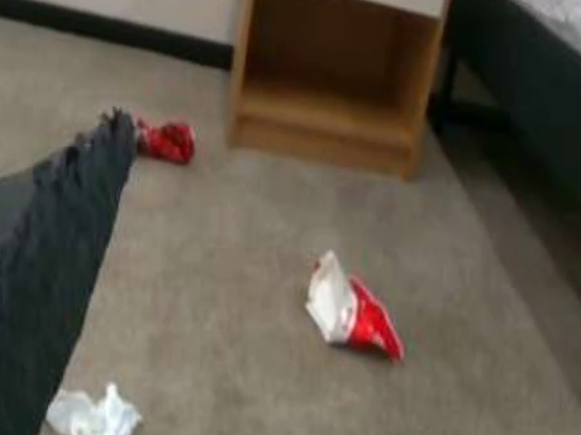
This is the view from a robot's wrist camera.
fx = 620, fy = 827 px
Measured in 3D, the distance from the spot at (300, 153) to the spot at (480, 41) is 43.7 cm.
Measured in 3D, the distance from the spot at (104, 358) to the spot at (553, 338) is 69.4 cm.
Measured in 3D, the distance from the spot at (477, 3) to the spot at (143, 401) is 96.0 cm.
